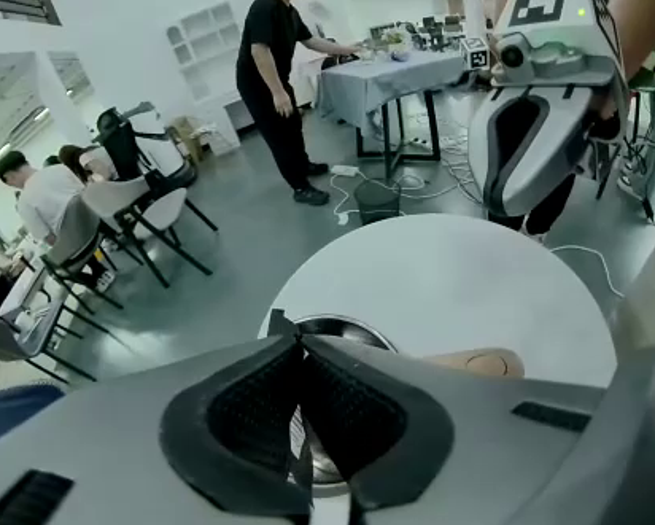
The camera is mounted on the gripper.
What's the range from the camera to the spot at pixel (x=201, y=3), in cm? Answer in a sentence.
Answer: Measured from the camera, the spot at pixel (x=201, y=3) is 181 centimeters away.
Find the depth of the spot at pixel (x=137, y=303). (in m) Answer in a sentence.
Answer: In camera coordinates, the spot at pixel (x=137, y=303) has a depth of 1.44 meters.
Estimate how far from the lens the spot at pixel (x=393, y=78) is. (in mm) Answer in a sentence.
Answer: The distance from the camera to the spot at pixel (x=393, y=78) is 1043 millimeters.
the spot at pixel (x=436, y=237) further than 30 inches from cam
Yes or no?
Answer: No
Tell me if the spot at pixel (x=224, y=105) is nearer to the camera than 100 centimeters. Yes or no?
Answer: No
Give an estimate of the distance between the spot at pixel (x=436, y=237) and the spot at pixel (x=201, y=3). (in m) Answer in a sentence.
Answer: The spot at pixel (x=436, y=237) and the spot at pixel (x=201, y=3) sit about 4.15 meters from each other.
